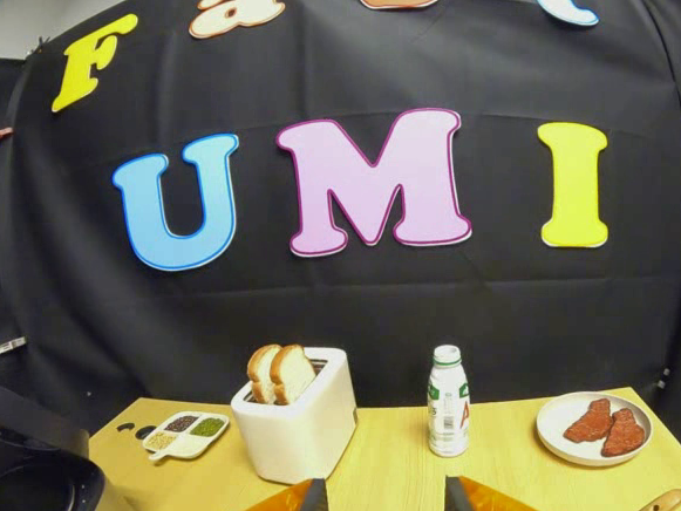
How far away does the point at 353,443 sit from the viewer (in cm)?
58.5

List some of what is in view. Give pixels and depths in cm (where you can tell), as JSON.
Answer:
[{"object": "small bottle", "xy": [448, 401], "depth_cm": 49.4}, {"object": "yellow table", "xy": [503, 471], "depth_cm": 43.4}, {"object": "rice cooker", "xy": [34, 506]}]

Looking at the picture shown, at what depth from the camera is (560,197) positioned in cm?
70.2

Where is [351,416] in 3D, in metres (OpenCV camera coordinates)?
(0.014, 0.326, 0.617)

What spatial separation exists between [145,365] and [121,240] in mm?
348

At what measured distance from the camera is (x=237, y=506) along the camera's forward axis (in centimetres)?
42.6

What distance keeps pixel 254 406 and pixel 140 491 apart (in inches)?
12.14

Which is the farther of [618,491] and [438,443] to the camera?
[438,443]

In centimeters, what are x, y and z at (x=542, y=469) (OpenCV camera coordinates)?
(29.9, 35.3, 41.4)

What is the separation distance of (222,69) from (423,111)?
0.466 meters

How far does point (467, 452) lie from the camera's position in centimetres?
50.5

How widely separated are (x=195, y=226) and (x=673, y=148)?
1173 mm

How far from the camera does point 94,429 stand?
31.22 inches

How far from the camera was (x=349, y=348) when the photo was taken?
790 mm

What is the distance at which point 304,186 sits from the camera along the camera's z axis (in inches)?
30.08

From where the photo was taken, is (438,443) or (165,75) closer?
(438,443)

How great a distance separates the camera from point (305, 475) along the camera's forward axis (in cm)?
46.6

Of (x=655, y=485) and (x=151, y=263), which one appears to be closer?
(x=655, y=485)
